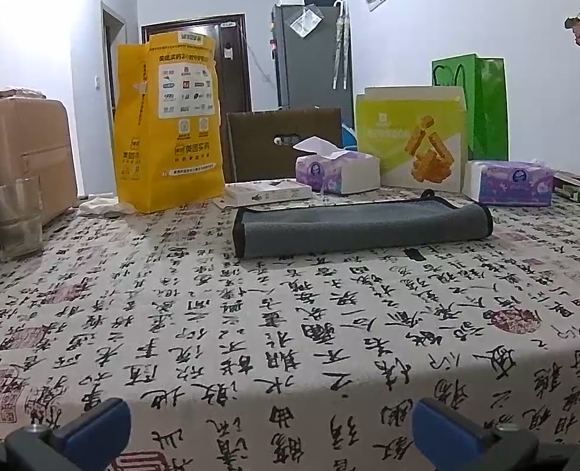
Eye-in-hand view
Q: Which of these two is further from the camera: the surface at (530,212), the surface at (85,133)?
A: The surface at (85,133) is the more distant one.
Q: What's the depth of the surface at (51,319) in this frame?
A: The camera is 33.8cm from the surface at (51,319).
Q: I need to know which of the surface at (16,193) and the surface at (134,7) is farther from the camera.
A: The surface at (134,7) lies farther out.
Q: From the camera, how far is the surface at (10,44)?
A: 253.9cm from the camera.
